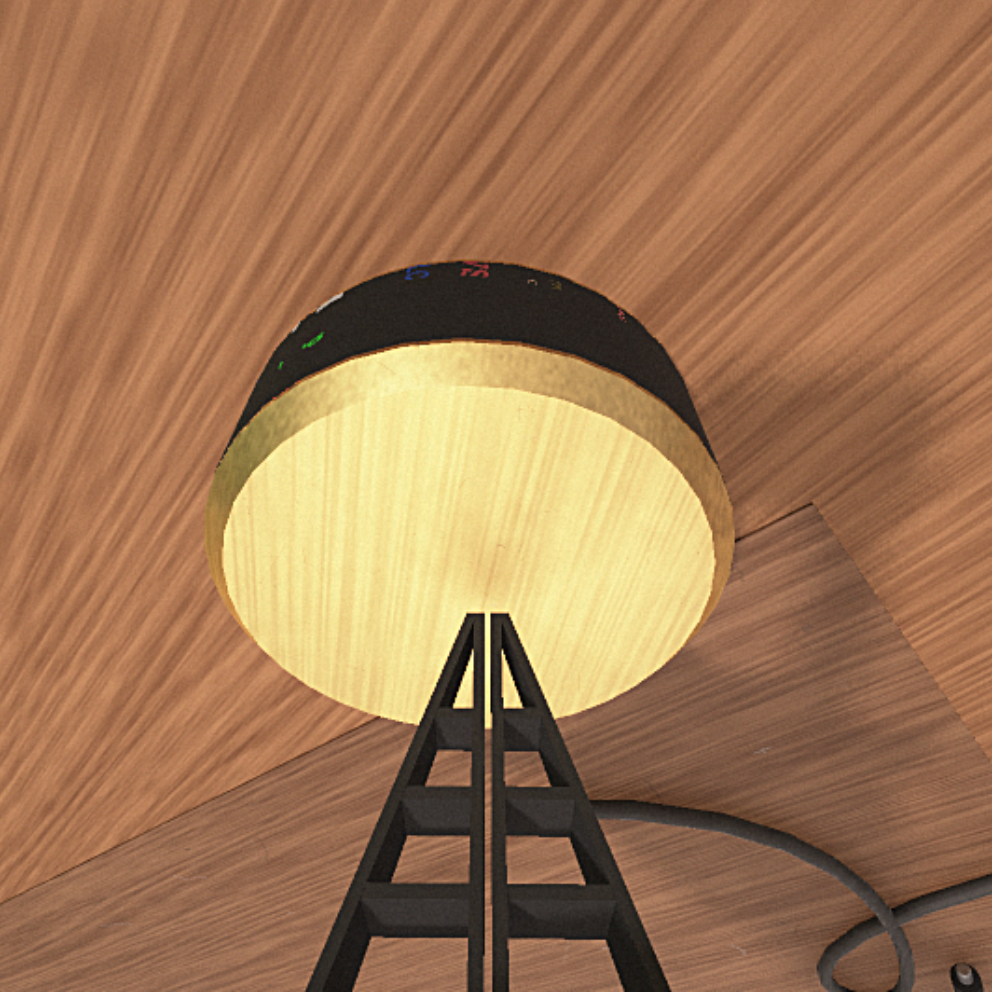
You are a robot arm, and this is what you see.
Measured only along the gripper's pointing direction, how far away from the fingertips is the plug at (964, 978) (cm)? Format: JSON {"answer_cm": 3.0}
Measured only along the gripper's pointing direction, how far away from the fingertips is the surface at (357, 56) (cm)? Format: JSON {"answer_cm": 3.9}
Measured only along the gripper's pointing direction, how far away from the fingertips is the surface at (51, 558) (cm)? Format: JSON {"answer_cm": 3.9}
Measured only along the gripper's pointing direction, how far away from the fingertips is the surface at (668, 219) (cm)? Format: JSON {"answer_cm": 3.9}
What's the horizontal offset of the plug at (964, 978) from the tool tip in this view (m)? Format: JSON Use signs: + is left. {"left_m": -0.198}
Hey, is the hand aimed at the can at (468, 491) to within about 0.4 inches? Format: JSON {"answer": false}
